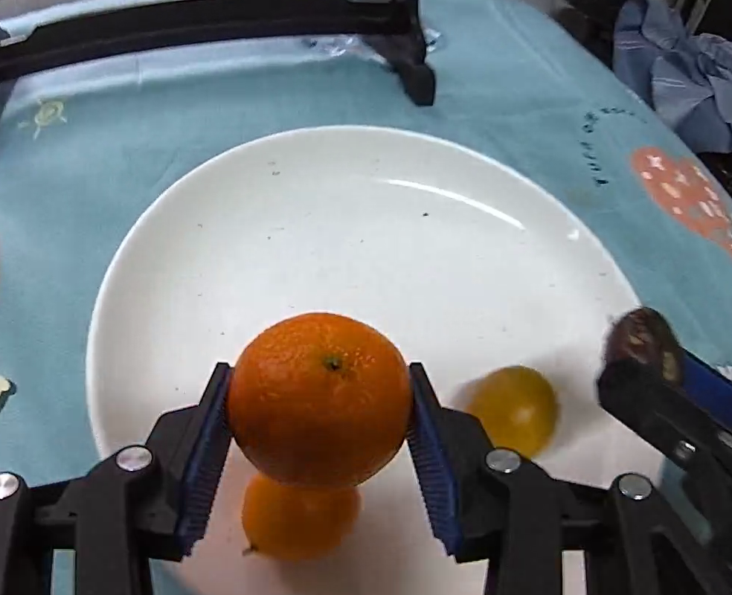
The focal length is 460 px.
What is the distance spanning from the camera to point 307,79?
0.32m

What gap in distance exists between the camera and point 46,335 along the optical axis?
0.555 feet

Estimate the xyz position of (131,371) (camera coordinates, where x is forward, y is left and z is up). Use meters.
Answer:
(0.153, 0.086, -0.029)

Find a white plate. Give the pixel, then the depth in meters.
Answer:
(392, 216), 0.248 meters

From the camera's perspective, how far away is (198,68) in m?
0.30

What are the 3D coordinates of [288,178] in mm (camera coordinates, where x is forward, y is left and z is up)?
(232, 40, 63)

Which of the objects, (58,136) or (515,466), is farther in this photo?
(58,136)

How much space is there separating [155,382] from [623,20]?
113.5cm

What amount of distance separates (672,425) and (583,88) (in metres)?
0.39

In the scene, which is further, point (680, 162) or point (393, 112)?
point (680, 162)

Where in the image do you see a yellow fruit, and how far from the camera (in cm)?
[515, 407], 16.0 cm

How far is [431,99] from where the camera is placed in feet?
1.09

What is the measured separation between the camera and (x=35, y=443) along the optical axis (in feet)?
0.47

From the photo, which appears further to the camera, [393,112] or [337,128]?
[393,112]

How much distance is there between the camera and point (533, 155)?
306mm

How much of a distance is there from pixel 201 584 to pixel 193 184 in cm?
16.7

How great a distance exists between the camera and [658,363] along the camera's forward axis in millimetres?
134

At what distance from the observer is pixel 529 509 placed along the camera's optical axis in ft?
0.23

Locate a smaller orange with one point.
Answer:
(300,518)

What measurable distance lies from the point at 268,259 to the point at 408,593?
0.16m
